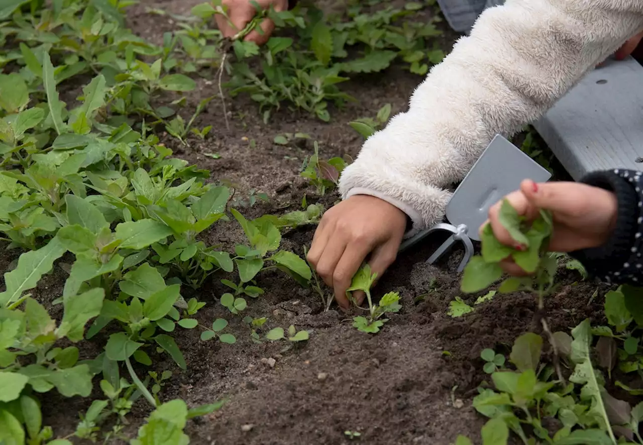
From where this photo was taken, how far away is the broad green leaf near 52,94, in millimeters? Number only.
1292
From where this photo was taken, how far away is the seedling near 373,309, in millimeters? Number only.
1091
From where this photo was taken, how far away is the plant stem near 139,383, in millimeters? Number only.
999
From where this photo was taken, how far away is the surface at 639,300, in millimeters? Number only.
1001
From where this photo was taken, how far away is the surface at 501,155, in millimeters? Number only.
1151
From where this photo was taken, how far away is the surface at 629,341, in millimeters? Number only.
1017
